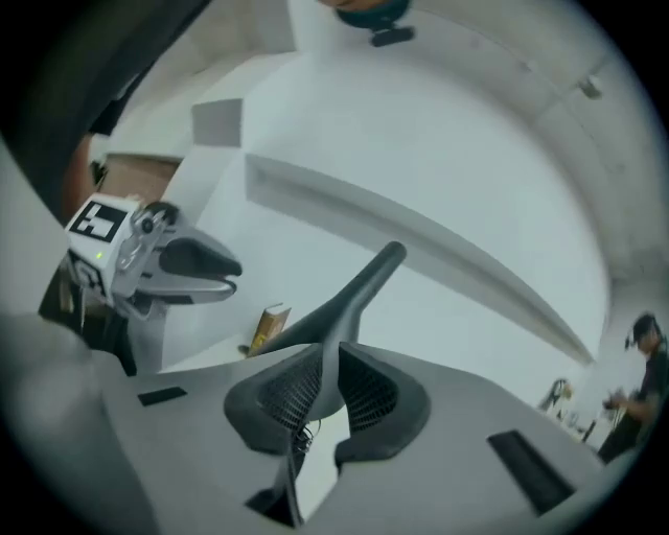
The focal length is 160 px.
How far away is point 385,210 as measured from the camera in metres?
0.576

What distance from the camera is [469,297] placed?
588 mm

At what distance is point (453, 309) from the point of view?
58.7cm

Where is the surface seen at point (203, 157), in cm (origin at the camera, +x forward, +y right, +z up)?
(52.9, -61.0, 50.1)

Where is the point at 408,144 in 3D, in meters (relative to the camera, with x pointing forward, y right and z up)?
(0.500, 0.292, 0.469)

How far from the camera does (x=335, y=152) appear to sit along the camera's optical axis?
20.01 inches

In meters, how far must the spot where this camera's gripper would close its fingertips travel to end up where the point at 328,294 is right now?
0.518

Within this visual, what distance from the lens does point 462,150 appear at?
492 mm

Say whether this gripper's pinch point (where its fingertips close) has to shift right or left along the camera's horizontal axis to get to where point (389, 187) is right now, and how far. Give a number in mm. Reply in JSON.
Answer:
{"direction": "right", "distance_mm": 195}

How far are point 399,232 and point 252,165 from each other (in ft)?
2.376

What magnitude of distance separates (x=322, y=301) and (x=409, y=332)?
0.382 m

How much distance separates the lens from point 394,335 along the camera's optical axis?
0.589 metres

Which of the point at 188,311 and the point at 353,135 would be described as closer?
the point at 353,135

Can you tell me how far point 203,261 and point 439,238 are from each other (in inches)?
28.38

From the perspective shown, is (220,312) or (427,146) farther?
(220,312)

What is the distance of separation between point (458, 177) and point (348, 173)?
44.2cm

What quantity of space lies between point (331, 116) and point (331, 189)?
33.5 centimetres

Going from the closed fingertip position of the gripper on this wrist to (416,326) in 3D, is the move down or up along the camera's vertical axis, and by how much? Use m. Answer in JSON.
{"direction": "down", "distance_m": 0.206}

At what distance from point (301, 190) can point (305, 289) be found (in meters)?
0.445

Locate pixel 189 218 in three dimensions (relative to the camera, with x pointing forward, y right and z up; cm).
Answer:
(49.0, -57.4, 18.1)

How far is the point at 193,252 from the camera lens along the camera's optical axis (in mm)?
159

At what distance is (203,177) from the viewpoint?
511 mm

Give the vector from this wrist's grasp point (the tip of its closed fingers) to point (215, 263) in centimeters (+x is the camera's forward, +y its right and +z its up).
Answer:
(6.0, -13.6, 5.3)

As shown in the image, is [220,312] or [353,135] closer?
[353,135]

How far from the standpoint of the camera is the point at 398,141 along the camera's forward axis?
0.502 meters
